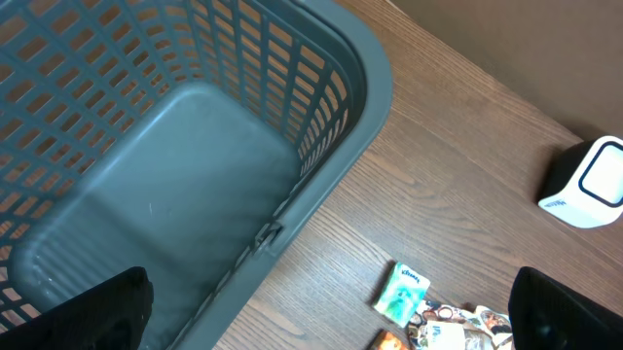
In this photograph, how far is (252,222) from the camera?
0.44 m

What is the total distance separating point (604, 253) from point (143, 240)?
0.71 metres

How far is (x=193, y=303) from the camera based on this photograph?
40.8 cm

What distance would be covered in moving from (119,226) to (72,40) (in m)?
0.23

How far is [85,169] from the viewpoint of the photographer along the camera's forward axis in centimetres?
41.1

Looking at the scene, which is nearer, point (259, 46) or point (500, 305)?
point (259, 46)

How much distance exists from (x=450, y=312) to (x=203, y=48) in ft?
1.61

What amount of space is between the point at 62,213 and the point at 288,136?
1.034ft

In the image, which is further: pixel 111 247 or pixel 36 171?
pixel 111 247

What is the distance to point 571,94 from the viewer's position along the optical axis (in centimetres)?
51.0

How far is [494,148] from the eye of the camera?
53.7 cm

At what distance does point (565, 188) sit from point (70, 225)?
0.70 m

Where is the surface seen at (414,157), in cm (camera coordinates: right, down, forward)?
(16.6, -3.0, 51.8)

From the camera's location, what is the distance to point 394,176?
1.665 ft

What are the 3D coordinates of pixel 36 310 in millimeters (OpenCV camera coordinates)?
(-334, 163, 378)

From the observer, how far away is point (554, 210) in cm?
50.3

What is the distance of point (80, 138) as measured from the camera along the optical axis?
0.37 meters

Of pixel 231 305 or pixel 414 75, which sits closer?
pixel 231 305

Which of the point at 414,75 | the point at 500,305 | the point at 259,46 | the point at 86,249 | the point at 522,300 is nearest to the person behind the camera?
the point at 522,300

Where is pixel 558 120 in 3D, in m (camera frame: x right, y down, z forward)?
(0.441, -0.101, 0.563)

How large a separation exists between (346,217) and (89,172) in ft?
1.19

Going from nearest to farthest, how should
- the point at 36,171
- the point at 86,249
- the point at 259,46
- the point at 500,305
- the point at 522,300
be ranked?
the point at 522,300 → the point at 259,46 → the point at 36,171 → the point at 86,249 → the point at 500,305

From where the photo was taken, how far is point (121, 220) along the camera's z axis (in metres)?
0.42
